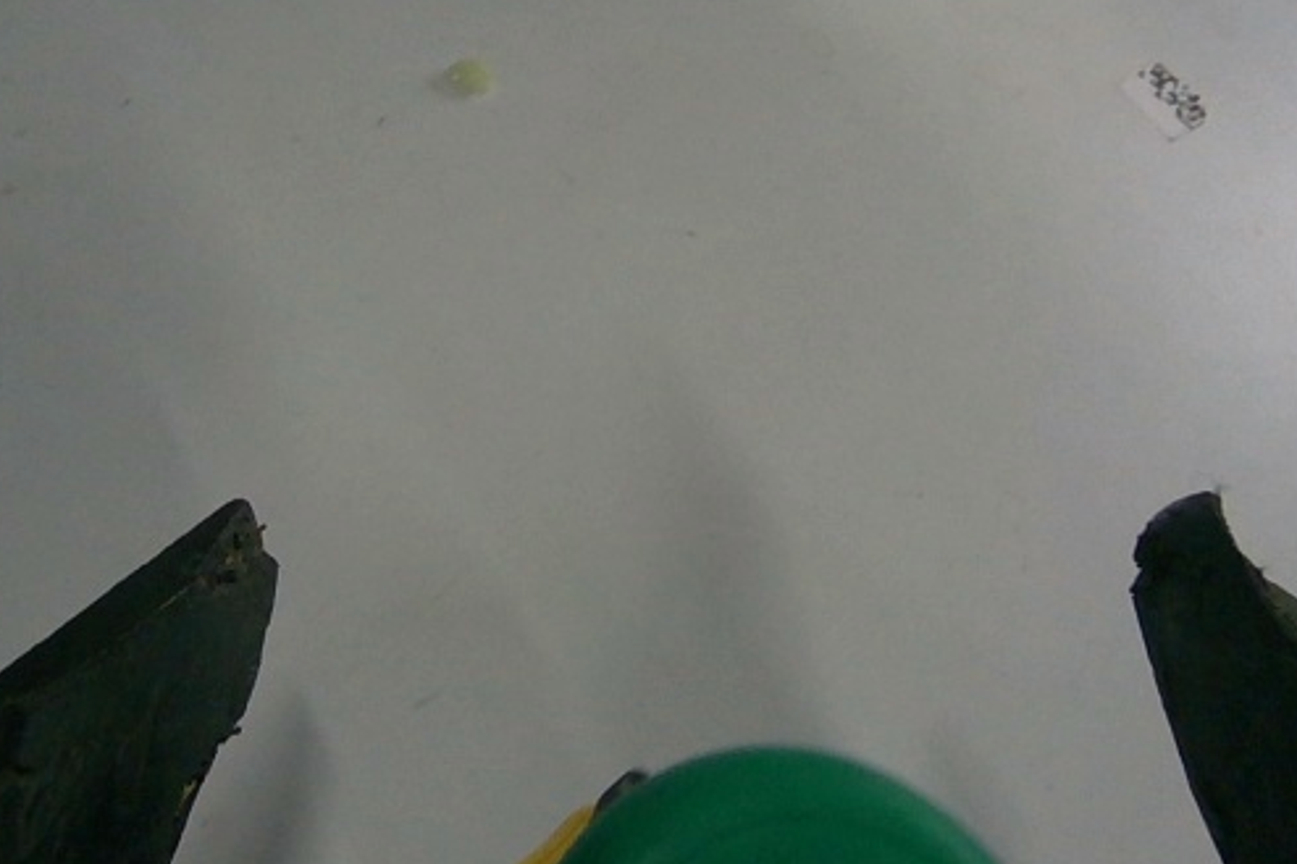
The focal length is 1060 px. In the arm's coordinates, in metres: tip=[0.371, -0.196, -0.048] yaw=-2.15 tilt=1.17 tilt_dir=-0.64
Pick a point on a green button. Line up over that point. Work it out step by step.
Green button: at (802, 836)
Spot straight below the gripper: (613, 715)
Error right in the image: about 0.003 m
Error up in the image: about -0.028 m
Image right, in the arm's axes = (cos(yaw), sin(yaw)) = (cos(-2.15), sin(-2.15)) = (-0.547, -0.837)
Image up, in the arm's axes = (-sin(yaw), cos(yaw)) = (0.837, -0.547)
Move = error right * image right + error up * image up = 0.003 * (-0.547, -0.837) + (-0.028) * (0.837, -0.547) = (-0.025, 0.013) m
New position = tip + move = (0.371, -0.196) + (-0.025, 0.013) = (0.346, -0.183) m
Distance to move = sqrt((-0.025)^2 + 0.013^2) = 0.028 m
Lined up before moving (within 0.02 m)? 0.028 >= 0.02, so no
